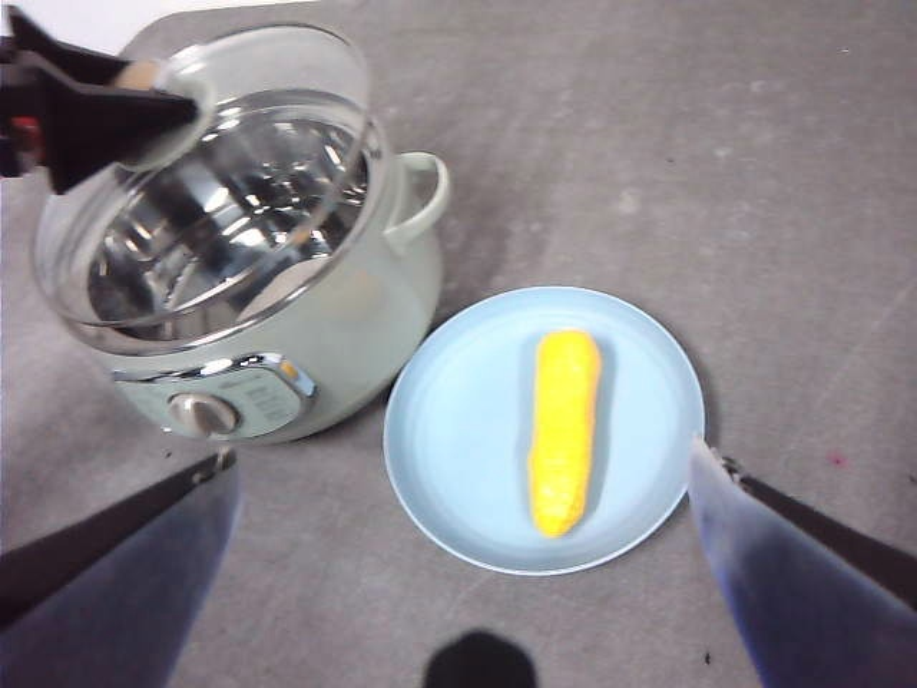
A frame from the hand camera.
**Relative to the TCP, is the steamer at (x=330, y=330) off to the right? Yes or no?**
No.

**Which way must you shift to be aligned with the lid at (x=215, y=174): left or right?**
Left.

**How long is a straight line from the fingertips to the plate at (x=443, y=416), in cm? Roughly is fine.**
31 cm.

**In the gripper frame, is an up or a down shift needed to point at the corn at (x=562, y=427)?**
Down.

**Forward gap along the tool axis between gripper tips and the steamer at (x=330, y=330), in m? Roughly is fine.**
0.25 m.

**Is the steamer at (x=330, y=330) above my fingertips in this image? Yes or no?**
Yes.

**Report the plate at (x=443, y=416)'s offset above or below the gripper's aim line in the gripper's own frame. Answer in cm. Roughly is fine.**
14 cm down.

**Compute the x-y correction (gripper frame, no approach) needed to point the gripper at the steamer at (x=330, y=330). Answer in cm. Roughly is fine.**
8 cm left and 6 cm down.

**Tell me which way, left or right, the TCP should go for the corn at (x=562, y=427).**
Right.

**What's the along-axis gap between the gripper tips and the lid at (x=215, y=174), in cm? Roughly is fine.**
40 cm.

